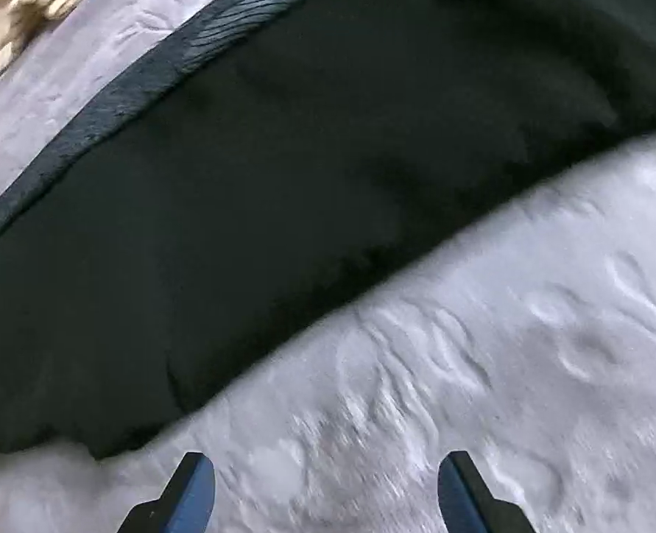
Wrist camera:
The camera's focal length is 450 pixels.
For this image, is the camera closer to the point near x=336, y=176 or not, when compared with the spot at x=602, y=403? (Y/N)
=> N
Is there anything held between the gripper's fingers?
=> No, nothing
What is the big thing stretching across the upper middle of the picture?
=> A piece of black fabric
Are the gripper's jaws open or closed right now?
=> Open
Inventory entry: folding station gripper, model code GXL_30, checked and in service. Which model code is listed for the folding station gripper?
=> The listed model code is GXL_30.
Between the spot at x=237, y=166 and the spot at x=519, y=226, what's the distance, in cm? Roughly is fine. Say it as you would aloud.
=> twelve centimetres
